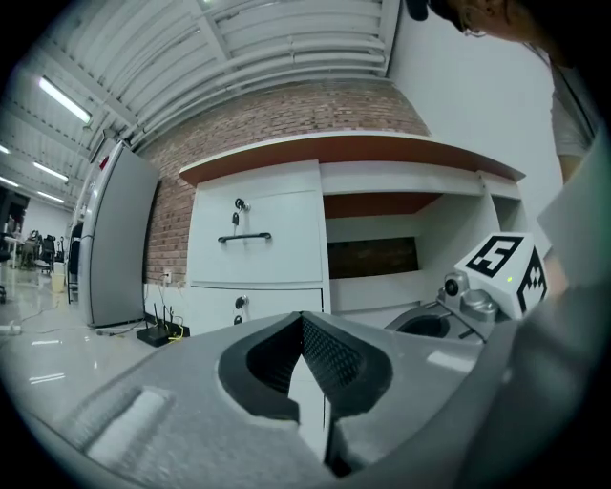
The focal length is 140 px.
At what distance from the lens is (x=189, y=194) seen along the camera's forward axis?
1023 mm

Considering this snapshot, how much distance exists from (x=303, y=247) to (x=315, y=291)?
3.26 inches

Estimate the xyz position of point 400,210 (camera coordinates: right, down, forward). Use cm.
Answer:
(46.2, -14.7, 59.4)

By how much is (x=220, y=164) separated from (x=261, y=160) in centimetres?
9.7

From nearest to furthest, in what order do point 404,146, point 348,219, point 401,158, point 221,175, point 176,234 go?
point 404,146
point 401,158
point 221,175
point 348,219
point 176,234

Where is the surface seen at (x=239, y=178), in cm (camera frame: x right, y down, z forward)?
(-15.0, -15.3, 31.4)

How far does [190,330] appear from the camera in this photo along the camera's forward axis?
263 mm

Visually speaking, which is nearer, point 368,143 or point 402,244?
point 368,143

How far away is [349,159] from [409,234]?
57.2 cm

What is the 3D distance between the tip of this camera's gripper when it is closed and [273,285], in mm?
164

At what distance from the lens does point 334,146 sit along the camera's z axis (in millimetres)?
259

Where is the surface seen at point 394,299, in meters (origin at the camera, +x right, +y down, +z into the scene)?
(0.439, 0.273, 0.589)

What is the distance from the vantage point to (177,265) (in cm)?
92.5

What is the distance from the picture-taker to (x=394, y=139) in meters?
0.226

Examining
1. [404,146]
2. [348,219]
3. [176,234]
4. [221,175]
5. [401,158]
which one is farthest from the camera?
[176,234]

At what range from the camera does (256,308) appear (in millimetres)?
257

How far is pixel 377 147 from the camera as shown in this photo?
253mm

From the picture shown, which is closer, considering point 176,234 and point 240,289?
point 240,289

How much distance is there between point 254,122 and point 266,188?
1.301 metres

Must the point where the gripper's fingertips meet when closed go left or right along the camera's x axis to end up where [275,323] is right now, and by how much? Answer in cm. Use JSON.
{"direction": "left", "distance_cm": 2.5}

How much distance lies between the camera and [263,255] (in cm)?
26.9

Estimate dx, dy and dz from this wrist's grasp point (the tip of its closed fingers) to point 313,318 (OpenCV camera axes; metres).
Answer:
(0.000, 0.001, -0.014)

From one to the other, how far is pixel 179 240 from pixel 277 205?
114.9 cm

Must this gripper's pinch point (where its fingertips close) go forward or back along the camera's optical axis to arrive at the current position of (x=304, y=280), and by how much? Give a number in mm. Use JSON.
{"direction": "forward", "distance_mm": 143}

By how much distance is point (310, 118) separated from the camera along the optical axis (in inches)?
39.09

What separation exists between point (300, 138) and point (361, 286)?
0.619 metres

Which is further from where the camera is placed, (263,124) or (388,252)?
(263,124)
